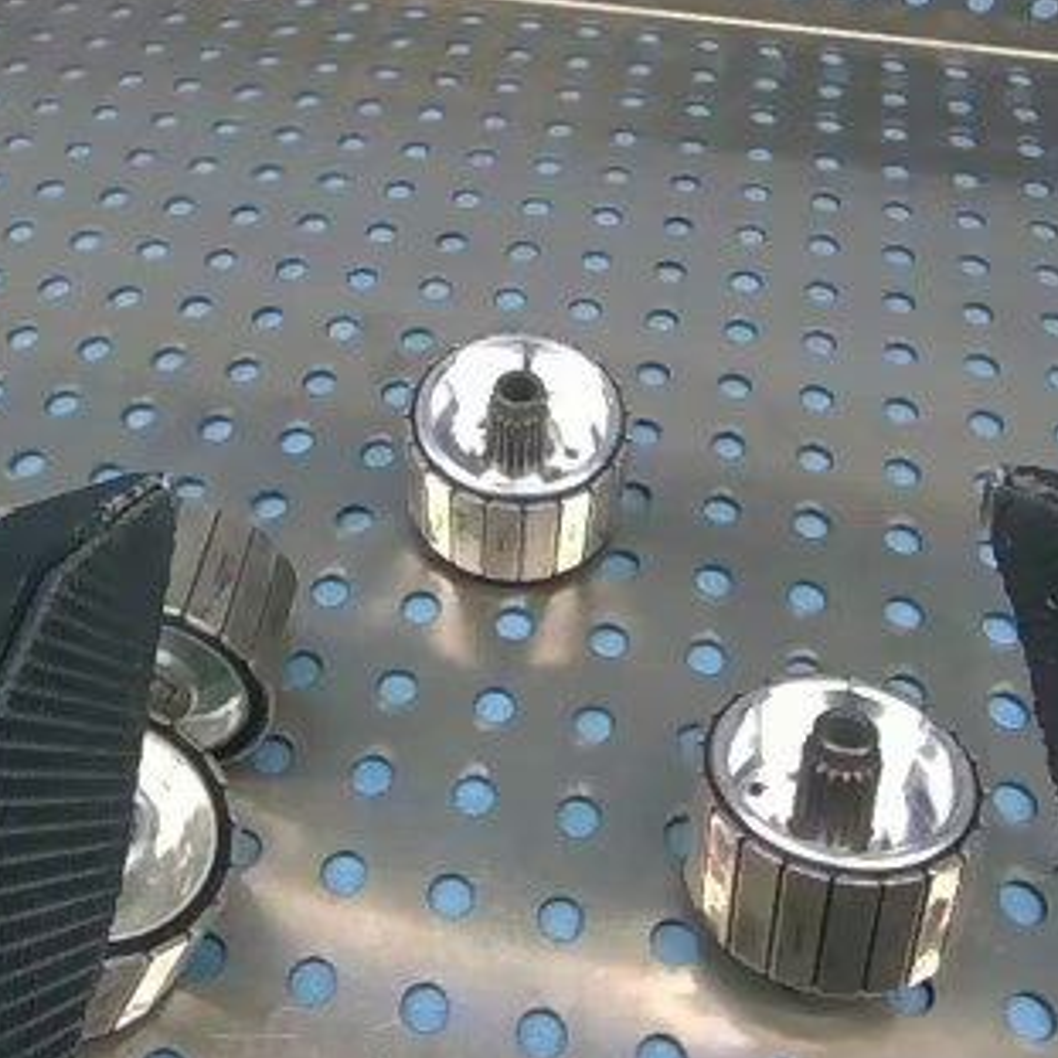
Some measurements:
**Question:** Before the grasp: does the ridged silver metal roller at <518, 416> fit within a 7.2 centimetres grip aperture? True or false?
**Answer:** true

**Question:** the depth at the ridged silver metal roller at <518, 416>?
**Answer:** 215 millimetres

